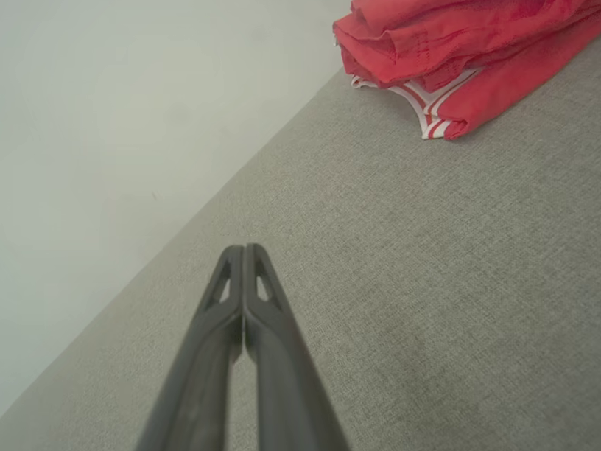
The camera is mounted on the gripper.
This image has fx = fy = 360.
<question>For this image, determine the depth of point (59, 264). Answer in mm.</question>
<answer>646 mm</answer>
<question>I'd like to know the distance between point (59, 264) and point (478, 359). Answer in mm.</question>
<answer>721 mm</answer>
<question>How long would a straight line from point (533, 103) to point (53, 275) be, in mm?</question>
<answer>772 mm</answer>
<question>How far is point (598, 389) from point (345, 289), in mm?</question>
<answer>124 mm</answer>
